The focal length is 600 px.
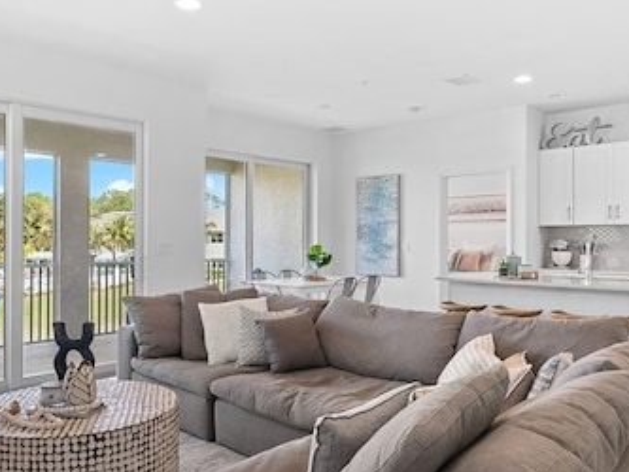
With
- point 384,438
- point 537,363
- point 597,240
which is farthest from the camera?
point 597,240

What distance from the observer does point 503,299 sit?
17.4 feet

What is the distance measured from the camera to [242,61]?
523cm

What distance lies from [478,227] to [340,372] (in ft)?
22.4

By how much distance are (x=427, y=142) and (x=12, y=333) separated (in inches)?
212

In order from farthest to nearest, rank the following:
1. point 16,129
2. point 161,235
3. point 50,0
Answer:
point 161,235 → point 16,129 → point 50,0

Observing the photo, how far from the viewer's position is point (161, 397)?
2830 millimetres

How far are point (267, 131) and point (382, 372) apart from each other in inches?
191

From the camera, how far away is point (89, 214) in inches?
207

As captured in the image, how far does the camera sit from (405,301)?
26.2ft

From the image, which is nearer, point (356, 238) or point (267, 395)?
point (267, 395)

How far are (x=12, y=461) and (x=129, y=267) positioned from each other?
338cm

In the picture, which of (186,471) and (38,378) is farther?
(38,378)

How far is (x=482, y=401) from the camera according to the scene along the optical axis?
1448 millimetres

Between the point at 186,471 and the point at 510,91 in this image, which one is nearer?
the point at 186,471

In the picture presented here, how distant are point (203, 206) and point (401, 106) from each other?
264 centimetres

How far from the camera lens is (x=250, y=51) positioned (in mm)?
4987

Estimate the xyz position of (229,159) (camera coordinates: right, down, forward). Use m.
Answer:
(-1.06, -0.94, 7.40)

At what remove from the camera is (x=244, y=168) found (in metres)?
7.59

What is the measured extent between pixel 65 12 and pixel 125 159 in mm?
1660

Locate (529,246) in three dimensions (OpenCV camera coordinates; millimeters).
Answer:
(2432, 123, 7004)

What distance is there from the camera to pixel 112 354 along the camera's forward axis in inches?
217

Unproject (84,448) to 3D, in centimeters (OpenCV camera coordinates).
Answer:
(-88, 81, 224)
